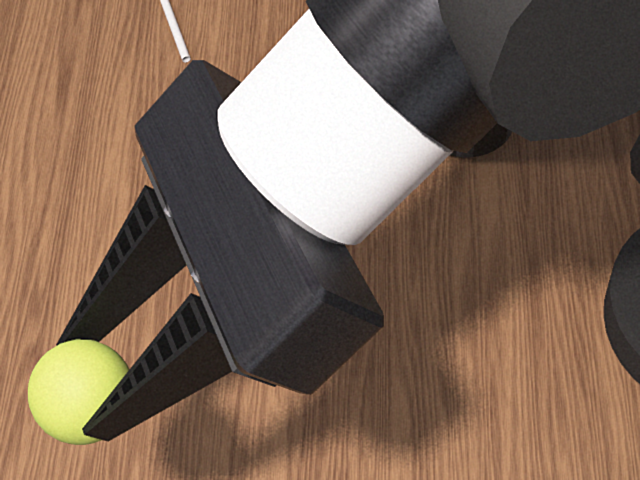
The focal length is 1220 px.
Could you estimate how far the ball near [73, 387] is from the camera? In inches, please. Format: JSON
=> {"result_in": 17.5}
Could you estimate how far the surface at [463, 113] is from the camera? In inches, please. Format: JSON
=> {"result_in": 15.1}
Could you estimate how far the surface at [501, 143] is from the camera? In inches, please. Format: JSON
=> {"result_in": 31.5}
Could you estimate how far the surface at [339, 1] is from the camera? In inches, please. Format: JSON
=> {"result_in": 15.0}
